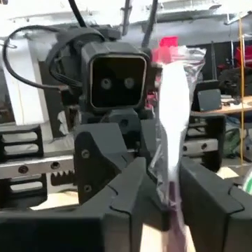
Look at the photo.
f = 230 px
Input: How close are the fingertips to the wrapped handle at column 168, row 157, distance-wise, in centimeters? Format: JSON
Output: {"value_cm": 0.9}
